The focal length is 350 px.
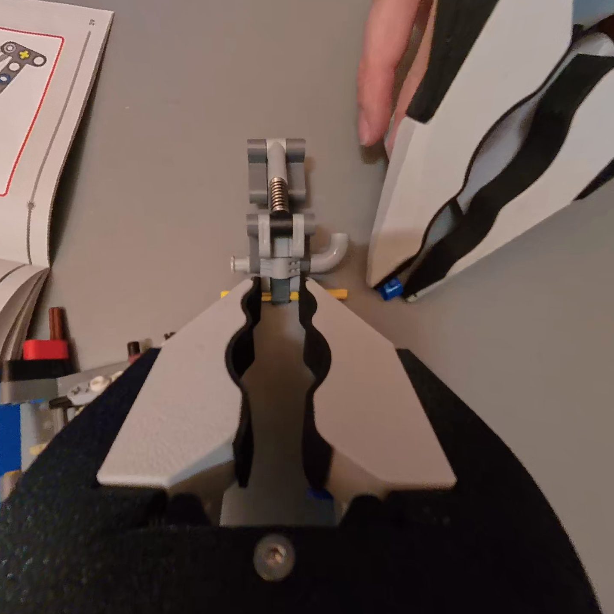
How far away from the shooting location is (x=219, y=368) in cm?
8.7

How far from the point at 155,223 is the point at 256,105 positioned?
77 mm

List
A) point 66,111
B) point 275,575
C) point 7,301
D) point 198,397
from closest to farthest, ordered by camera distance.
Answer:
point 275,575 → point 198,397 → point 7,301 → point 66,111

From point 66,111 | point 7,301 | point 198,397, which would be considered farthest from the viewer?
point 66,111

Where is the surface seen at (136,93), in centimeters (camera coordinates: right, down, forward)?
(-8.4, -10.3, 16.6)

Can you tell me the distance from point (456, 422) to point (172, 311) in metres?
0.120

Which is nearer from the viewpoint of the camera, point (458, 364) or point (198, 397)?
point (198, 397)

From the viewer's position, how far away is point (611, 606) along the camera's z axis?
0.150 metres

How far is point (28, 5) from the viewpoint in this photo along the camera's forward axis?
16.6 cm

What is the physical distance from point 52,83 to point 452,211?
198 mm

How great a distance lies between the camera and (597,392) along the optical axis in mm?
167

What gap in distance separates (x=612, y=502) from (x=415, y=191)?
0.523 ft

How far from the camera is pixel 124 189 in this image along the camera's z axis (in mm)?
157

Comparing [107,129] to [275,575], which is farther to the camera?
[107,129]

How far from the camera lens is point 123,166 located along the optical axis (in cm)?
15.8

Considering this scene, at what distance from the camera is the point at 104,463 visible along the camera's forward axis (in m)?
0.062

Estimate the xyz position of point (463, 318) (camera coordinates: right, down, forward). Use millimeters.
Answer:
(70, 6, 166)

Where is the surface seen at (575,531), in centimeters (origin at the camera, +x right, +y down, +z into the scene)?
(11.3, 9.6, 15.4)

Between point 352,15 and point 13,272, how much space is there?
0.205 meters

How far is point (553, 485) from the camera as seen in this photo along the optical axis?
0.513ft

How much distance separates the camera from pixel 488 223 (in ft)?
0.438

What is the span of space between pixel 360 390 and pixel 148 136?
0.156 metres

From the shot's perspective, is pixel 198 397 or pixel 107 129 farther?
pixel 107 129
